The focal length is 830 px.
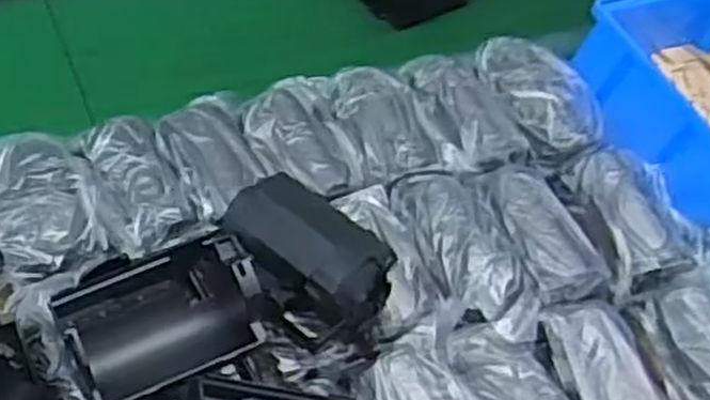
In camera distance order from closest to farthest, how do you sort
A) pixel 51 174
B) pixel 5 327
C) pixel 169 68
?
pixel 5 327 → pixel 51 174 → pixel 169 68

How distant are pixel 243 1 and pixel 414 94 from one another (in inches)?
6.65

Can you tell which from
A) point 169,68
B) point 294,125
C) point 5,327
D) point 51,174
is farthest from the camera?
point 169,68

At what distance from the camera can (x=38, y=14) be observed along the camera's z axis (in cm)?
49.9

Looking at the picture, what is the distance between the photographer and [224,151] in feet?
1.26

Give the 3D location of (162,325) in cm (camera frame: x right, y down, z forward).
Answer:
(-7.4, 4.8, 30.7)

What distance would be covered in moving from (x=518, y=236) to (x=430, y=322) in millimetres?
63

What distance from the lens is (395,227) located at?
0.39m

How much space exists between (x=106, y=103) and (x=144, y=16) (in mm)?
62

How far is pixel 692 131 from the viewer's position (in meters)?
0.44

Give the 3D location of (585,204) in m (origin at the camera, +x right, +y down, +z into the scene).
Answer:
(0.103, 0.003, 0.424)

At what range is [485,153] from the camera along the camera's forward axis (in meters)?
0.42

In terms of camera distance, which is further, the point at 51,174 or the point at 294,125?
the point at 294,125

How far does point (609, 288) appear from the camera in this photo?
16.46 inches

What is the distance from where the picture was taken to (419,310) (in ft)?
1.18

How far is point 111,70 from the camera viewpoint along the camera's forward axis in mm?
526

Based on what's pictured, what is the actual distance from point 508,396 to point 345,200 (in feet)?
0.35

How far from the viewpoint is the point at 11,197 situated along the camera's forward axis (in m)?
0.34

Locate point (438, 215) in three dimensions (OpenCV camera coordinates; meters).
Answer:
(0.034, 0.007, 0.390)

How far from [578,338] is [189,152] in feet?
0.61

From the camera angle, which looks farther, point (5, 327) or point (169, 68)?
point (169, 68)

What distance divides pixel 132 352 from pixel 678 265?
0.26m
